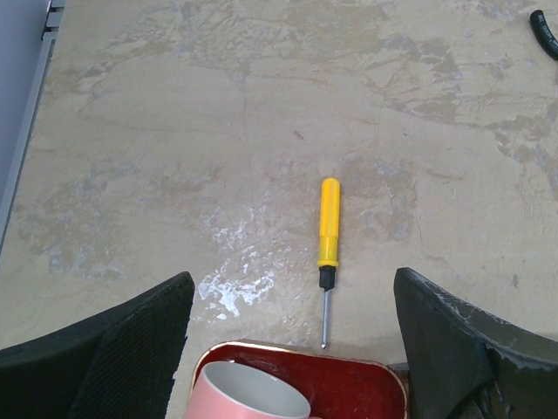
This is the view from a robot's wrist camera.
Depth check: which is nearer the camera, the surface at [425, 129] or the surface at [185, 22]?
The surface at [425, 129]
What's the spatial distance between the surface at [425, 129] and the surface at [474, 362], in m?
0.322 meters
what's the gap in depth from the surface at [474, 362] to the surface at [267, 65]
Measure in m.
0.333 meters
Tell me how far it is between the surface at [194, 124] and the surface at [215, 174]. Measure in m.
0.062 meters
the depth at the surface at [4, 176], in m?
0.424 meters
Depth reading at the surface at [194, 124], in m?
0.395 meters
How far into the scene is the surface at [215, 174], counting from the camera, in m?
0.374 meters
